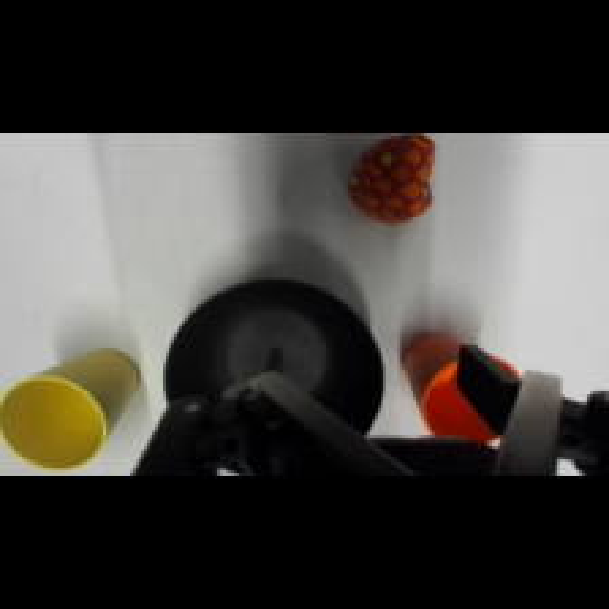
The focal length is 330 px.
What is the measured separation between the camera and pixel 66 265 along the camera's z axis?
29.4cm

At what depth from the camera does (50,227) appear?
286mm

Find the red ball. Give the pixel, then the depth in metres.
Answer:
(392, 178), 0.238 metres

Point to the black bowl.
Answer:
(273, 352)

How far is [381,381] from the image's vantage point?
0.859 ft

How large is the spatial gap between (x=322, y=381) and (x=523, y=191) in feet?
0.826

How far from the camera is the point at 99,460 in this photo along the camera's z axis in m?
0.341

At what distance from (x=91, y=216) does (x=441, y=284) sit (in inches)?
12.60

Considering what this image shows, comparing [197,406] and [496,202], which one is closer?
[197,406]

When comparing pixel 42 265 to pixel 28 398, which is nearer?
pixel 28 398

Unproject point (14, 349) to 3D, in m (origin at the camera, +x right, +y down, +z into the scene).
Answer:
(-0.275, 0.039, 0.311)

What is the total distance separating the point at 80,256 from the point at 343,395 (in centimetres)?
26.9

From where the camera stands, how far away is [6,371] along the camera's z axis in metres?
0.315

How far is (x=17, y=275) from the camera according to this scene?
11.61 inches

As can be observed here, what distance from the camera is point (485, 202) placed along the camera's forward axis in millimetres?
293

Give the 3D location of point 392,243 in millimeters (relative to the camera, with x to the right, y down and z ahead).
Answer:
(79, -60, 299)

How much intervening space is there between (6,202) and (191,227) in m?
0.156

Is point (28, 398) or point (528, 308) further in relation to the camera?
point (528, 308)

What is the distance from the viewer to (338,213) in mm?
291
